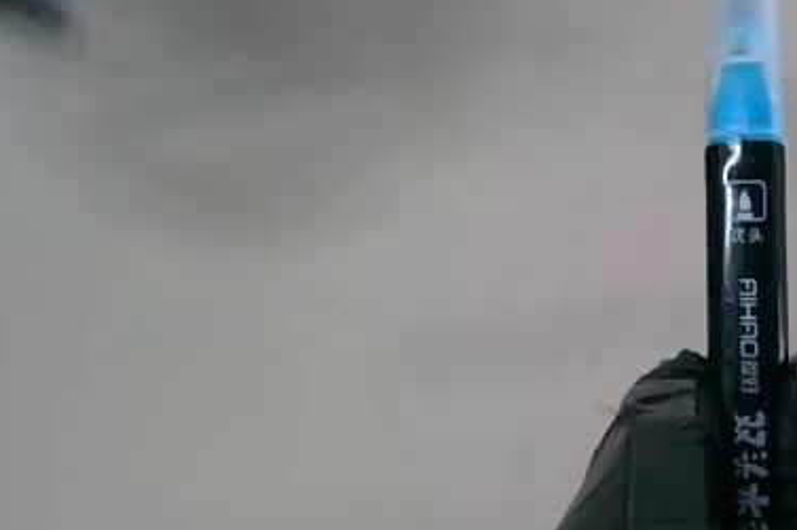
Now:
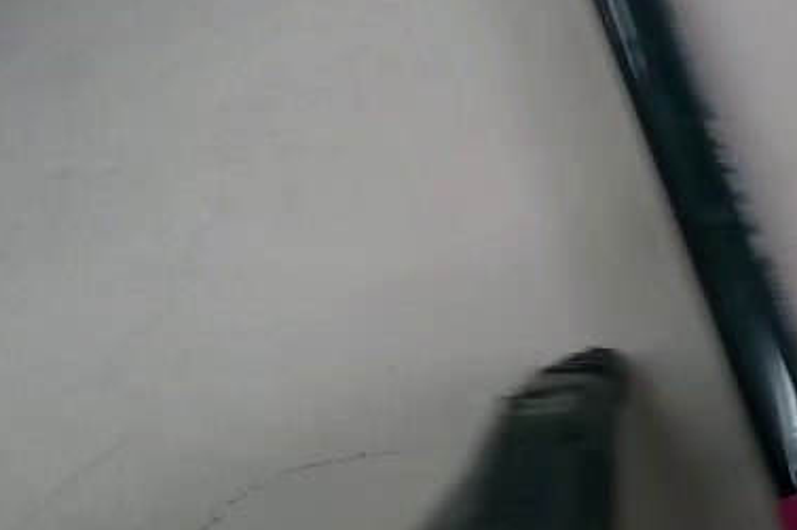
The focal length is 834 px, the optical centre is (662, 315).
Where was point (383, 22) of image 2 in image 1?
hidden
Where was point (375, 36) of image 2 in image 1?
hidden
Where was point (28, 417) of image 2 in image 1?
[562, 315]
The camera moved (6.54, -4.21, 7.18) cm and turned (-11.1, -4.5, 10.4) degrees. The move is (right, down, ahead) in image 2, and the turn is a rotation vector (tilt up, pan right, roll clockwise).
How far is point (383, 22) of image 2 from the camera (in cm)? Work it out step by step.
Match in image 1: hidden, so can't triangulate
Depth by eye ≈ 11.3 cm
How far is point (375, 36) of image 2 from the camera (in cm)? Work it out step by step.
Match in image 1: hidden, so can't triangulate
Depth by eye ≈ 11.2 cm
